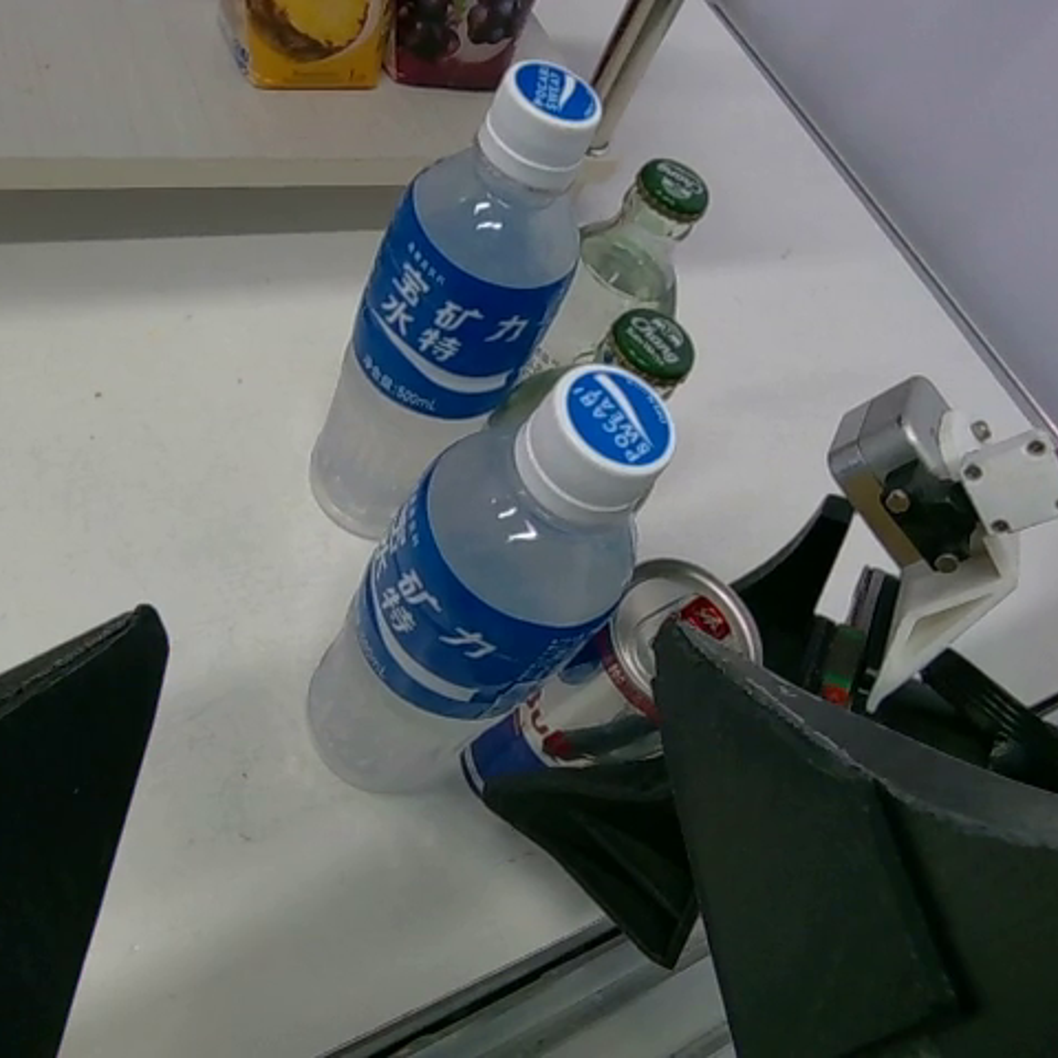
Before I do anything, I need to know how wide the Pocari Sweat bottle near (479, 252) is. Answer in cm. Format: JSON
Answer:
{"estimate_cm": 5.9}
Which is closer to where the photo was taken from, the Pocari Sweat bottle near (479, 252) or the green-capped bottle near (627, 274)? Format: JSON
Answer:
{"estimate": "Pocari Sweat bottle"}
